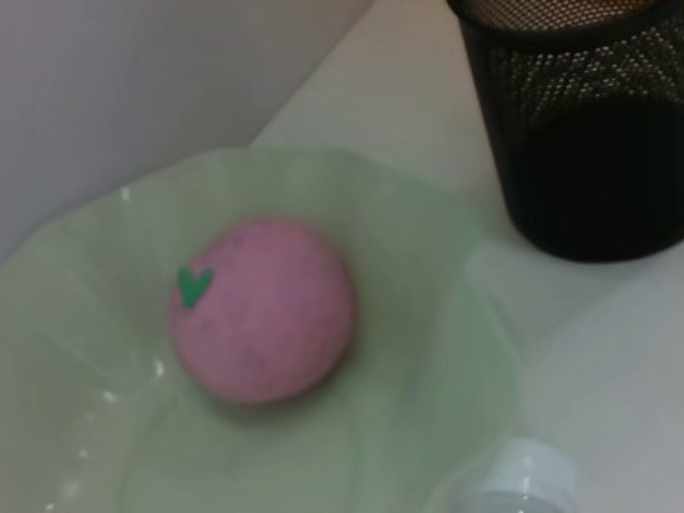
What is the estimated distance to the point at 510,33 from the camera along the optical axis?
0.854ft

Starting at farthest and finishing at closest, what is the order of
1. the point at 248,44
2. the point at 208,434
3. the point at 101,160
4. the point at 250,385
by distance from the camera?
the point at 248,44
the point at 101,160
the point at 208,434
the point at 250,385

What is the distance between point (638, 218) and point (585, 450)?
7.9 cm

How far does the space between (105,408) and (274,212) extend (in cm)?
9.9

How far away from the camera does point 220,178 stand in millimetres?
344

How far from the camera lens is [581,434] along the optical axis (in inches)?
11.24

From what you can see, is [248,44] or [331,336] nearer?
[331,336]

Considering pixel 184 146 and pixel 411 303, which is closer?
pixel 411 303

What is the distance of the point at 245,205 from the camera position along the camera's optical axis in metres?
0.342

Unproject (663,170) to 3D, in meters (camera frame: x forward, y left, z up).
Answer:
(0.294, -0.102, 0.027)

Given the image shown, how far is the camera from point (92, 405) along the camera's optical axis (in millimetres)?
348

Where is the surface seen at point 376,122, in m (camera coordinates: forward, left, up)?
(0.413, -0.015, 0.060)

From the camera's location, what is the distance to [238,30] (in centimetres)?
40.9

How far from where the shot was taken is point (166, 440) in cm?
33.4

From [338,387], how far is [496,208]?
3.76 inches

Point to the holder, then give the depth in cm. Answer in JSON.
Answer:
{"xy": [593, 89], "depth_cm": 26.7}

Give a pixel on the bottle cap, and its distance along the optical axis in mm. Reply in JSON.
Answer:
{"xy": [519, 482], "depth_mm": 281}

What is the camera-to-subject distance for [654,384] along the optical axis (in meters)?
0.288

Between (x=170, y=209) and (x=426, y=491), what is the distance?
143mm
